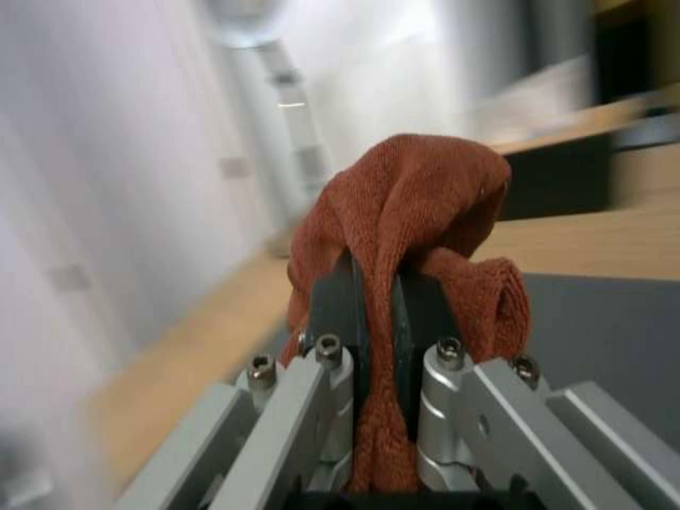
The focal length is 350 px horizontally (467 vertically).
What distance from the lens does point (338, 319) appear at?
0.102 metres

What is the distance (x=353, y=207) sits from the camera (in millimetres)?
130

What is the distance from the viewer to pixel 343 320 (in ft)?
0.333

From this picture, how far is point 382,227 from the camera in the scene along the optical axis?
12.5cm

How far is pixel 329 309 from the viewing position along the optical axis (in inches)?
4.10

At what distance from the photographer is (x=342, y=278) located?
116mm

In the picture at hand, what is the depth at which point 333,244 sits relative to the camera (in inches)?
5.47
